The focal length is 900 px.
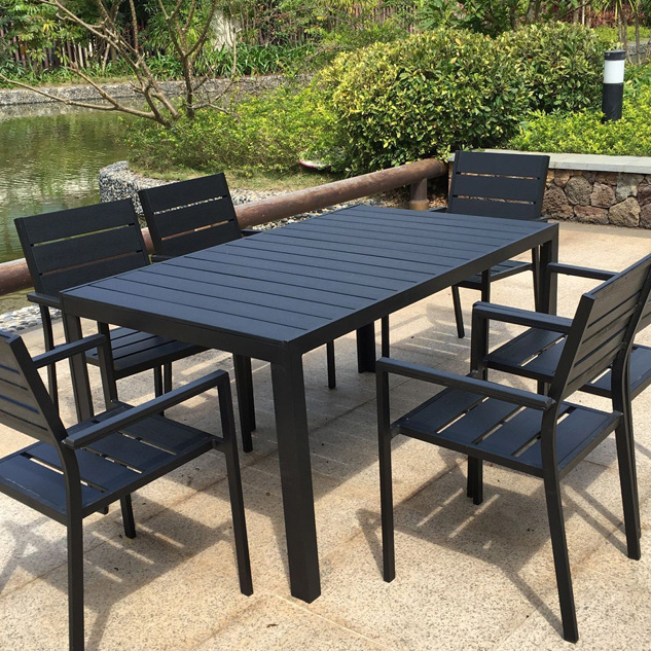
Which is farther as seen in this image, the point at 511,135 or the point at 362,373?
the point at 511,135

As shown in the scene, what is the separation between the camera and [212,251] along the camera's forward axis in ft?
11.6

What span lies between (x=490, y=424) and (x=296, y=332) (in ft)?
2.08

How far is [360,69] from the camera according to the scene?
25.4 feet

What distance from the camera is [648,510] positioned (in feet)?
9.67

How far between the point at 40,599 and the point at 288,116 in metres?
7.28

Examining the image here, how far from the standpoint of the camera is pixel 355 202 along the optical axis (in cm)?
795

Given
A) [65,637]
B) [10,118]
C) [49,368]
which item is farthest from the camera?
[10,118]

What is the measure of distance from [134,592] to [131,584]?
0.15ft

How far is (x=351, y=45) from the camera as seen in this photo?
13.7m

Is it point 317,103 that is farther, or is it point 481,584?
point 317,103

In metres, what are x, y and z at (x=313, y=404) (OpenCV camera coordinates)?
(-0.05, 0.35, 3.95)

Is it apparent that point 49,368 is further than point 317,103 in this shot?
No

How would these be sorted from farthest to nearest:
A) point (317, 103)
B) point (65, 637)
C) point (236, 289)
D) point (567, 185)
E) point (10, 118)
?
point (10, 118)
point (317, 103)
point (567, 185)
point (236, 289)
point (65, 637)

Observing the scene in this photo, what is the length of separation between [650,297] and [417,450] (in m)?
1.16

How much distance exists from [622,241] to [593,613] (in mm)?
4565

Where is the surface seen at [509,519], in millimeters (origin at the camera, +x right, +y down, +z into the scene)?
(605, 639, 2932)

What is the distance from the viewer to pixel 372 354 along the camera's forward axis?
4.18 meters

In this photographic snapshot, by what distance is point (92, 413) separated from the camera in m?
3.31

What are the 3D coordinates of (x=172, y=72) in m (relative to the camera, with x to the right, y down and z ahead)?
(-3.79, -6.26, 22.33)

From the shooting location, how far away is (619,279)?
2275 millimetres

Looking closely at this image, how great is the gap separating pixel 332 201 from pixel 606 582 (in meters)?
4.35

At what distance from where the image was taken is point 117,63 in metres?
22.4
